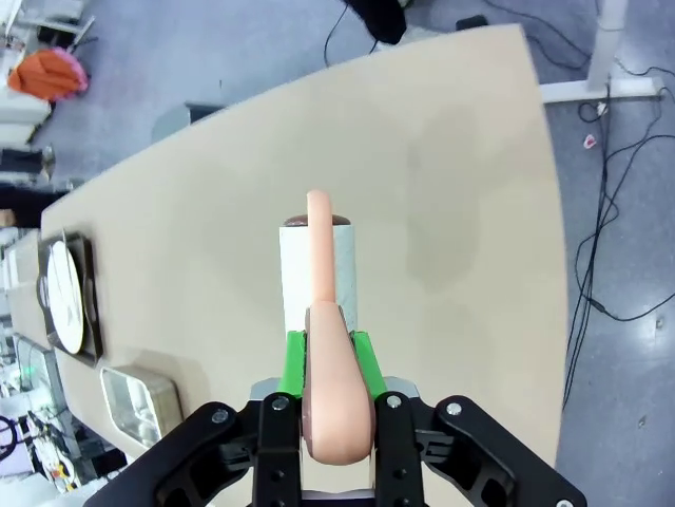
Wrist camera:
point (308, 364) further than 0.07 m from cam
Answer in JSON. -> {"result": true}
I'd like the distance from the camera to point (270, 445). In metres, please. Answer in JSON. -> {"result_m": 0.087}
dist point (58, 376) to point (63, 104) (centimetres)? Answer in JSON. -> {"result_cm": 277.6}
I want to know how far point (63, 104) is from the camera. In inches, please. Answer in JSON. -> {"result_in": 110.5}
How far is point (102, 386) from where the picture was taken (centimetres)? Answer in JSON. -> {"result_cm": 56.7}
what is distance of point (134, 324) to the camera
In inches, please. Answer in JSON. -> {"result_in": 22.9}
